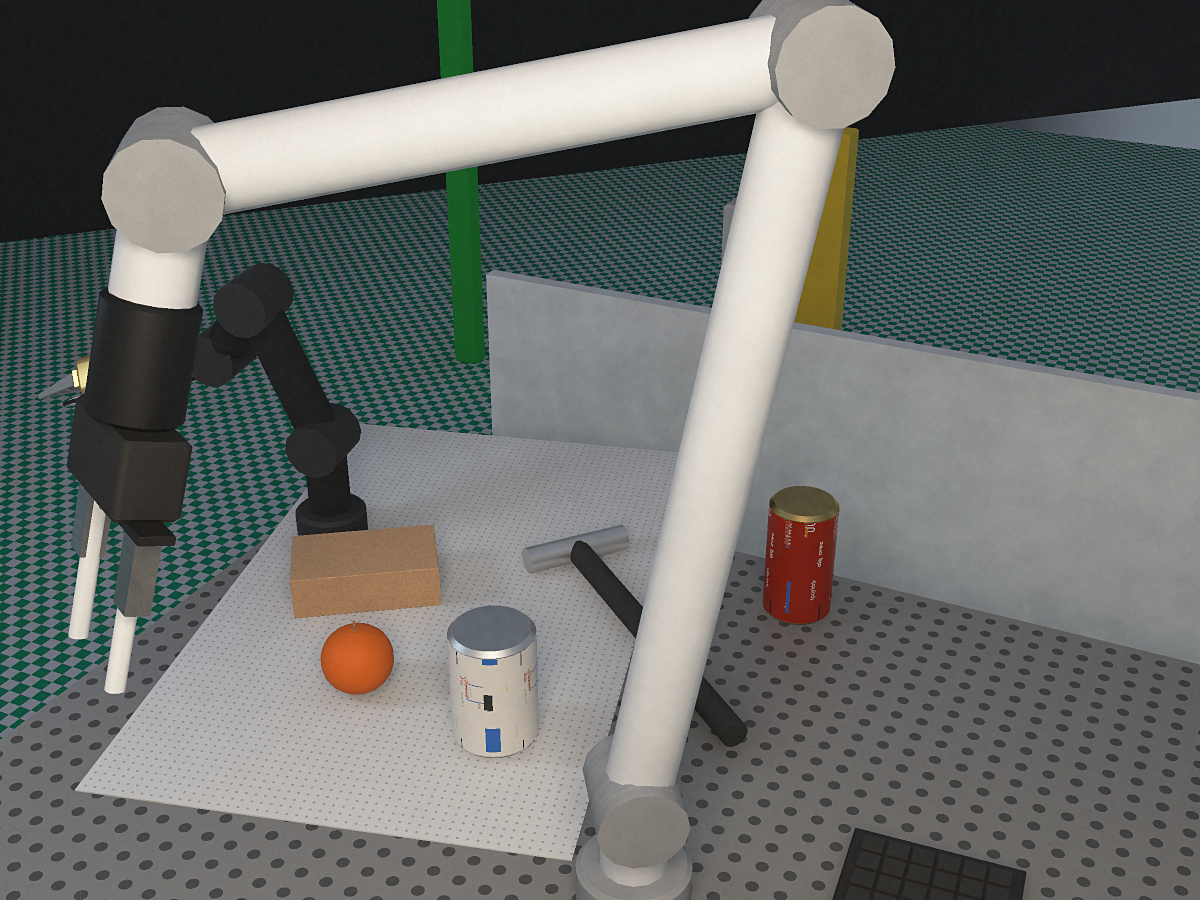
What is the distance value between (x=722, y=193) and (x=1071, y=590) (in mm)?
3157

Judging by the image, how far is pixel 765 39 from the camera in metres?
0.75

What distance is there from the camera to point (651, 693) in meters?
0.93

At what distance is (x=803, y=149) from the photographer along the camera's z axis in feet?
2.52

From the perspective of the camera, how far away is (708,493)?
0.86m

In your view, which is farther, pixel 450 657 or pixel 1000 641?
pixel 1000 641

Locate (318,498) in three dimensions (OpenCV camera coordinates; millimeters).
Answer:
(-293, 50, 1457)

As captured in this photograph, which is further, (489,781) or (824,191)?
(489,781)

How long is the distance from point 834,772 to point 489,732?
11.39 inches

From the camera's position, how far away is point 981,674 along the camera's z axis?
128.7 centimetres

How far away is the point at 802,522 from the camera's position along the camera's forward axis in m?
1.30

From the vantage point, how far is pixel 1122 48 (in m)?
5.54

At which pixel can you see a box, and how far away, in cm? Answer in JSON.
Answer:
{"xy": [364, 571], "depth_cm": 135.7}

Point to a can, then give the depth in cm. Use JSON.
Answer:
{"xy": [493, 681], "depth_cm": 113.9}

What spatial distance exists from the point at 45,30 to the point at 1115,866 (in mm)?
3866

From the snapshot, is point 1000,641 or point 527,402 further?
point 527,402

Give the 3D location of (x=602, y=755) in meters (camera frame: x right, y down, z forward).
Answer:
(0.002, 0.219, 1.003)

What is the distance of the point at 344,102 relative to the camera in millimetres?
776

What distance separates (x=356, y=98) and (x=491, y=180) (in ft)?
13.26
